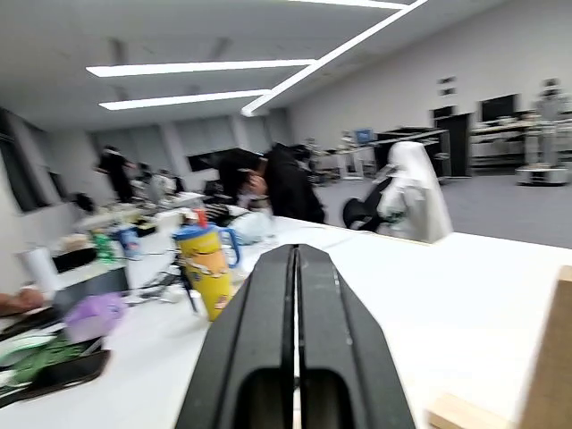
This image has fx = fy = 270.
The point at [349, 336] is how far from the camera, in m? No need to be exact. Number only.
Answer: 0.06
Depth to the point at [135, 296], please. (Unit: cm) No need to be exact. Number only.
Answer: 64
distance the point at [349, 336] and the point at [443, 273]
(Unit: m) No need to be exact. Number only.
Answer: 0.52
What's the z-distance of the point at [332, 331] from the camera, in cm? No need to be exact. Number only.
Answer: 6
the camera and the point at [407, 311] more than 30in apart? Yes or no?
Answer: no
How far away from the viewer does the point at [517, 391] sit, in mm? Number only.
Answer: 285
